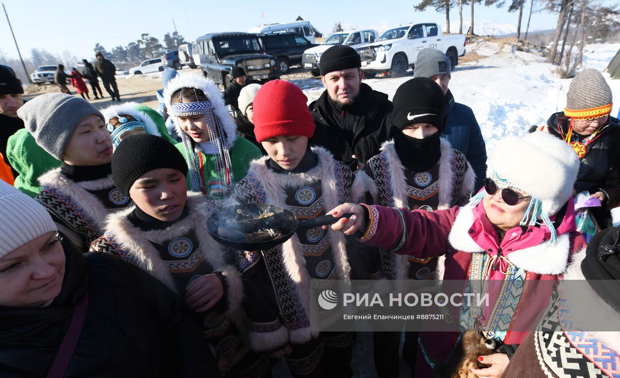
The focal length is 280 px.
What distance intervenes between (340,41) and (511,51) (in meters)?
14.9

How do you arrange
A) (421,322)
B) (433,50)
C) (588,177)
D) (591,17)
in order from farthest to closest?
(591,17)
(433,50)
(588,177)
(421,322)

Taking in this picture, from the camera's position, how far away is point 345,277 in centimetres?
206

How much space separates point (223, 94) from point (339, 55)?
17.3ft

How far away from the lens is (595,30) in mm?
18375

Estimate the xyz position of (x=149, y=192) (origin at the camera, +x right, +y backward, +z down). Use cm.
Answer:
(-93, -164, 2)

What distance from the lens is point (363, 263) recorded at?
88.1 inches

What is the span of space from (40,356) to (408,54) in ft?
50.2

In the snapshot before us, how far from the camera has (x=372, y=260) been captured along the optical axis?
2.26 meters

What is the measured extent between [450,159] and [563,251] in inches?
37.7

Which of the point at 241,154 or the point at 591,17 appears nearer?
the point at 241,154

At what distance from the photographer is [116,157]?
168cm

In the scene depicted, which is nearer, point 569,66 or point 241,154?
point 241,154

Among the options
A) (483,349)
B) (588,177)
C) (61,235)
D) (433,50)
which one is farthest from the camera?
(433,50)

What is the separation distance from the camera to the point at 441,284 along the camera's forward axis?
1.96 meters

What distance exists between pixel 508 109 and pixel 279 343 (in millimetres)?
8420

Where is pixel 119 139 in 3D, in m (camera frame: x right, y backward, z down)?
(-1.88, -2.80, -0.49)

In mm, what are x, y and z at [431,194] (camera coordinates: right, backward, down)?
(914, -2148, 38)

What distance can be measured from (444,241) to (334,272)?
2.56ft

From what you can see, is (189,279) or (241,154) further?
(241,154)

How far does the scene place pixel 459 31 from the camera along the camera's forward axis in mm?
32344

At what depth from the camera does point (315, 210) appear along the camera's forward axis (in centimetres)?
194

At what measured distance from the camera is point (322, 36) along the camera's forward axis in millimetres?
37750
